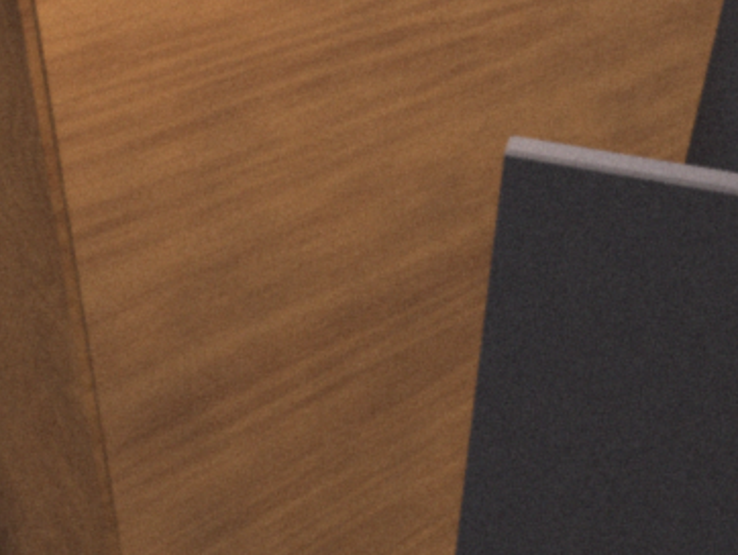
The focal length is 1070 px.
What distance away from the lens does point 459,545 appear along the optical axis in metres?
0.328

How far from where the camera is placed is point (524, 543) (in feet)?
1.048

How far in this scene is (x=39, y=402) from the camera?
0.413 meters

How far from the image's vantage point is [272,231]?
365mm
